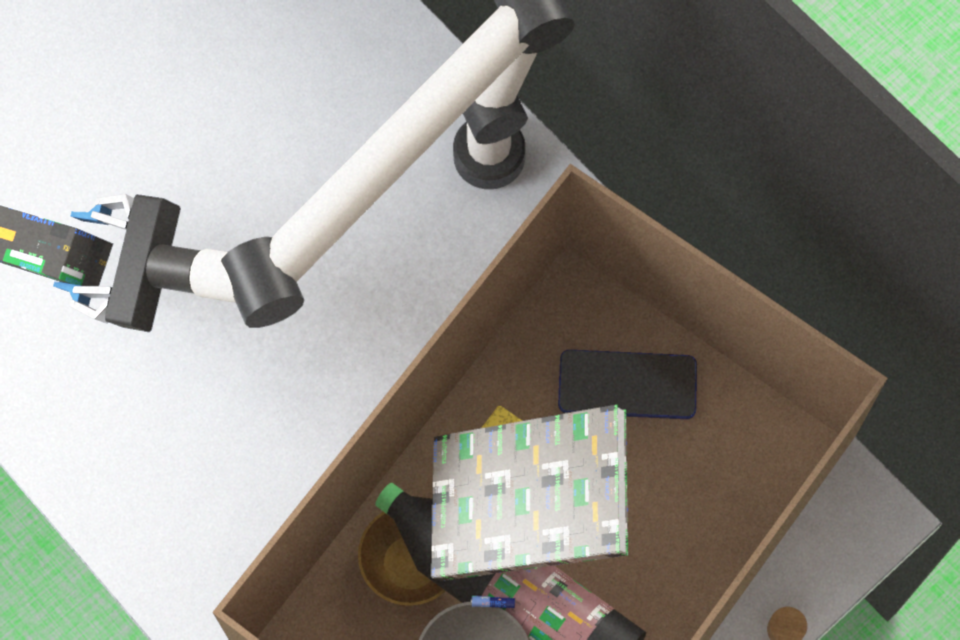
distance from the cylinder seen at (787, 624) to the battery seen at (493, 602)?
Options: 0.34 metres | 0.17 metres
-> 0.34 metres
distance from the box seen at (52, 249) to the book seen at (530, 494)?
Options: 0.56 metres | 0.35 metres
-> 0.56 metres
distance from the surface at (273, 601) to the surface at (374, 616)?
Options: 0.03 metres | 0.05 metres | 0.12 metres | 0.07 metres
-> 0.12 metres
